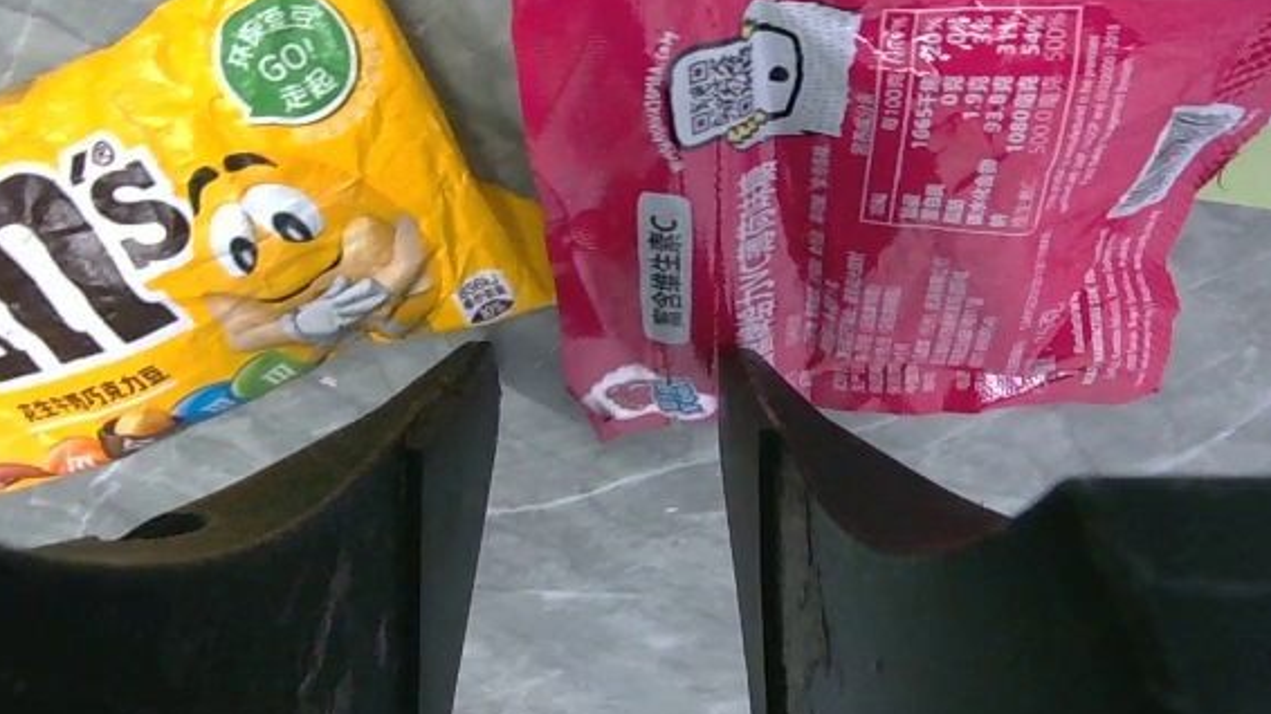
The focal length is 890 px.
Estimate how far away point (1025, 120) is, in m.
0.115
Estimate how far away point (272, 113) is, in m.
0.105
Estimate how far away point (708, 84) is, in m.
0.114
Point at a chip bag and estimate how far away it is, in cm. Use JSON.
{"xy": [147, 232], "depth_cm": 10.7}
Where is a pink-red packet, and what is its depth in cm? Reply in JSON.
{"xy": [901, 169], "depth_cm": 12.2}
